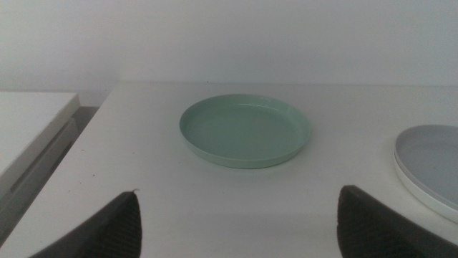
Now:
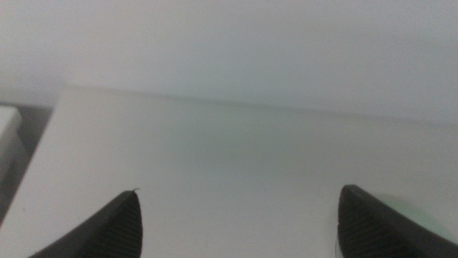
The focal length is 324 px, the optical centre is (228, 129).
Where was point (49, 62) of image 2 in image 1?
[106, 51]
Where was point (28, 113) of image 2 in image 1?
[86, 109]
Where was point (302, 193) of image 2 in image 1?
[352, 130]
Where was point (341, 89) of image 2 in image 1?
[374, 52]
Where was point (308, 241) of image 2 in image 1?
[366, 161]
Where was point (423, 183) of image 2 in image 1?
out of view
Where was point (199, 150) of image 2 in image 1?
[242, 107]
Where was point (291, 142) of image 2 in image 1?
[333, 101]
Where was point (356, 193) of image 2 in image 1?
on the gripper
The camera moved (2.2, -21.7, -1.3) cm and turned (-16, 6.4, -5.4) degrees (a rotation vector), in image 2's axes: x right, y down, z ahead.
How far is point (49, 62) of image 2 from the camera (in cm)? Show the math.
Match in image 1: (106, 51)
Lens distortion: small
Without the rotation = (106, 51) rotated by (16, -6.4, 5.4) degrees = (58, -78)
Disparity in y = -78 - 62 = -140 px
Pixels from centre = -78 - 129 = -207 px
Depth = (focal length * move down - pixels from centre * move ahead) / disparity = (324 * (-21.7) - (-207) * (-1.3)) / (-140) = (-7030.8 - 269.1) / (-140) = -7299.9 / (-140) = 52.1 cm
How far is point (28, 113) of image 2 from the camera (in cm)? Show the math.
Match in image 1: (86, 109)
Lens distortion: small
Without the rotation = (86, 109) rotated by (16, -6.4, 5.4) degrees = (36, -8)
Disparity in y = -8 - 113 = -121 px
Pixels from centre = -8 - 129 = -137 px
Depth = (focal length * move down - pixels from centre * move ahead) / disparity = (324 * (-21.7) - (-137) * (-1.3)) / (-121) = (-7030.8 - 178.1) / (-121) = -7208.9 / (-121) = 59.6 cm
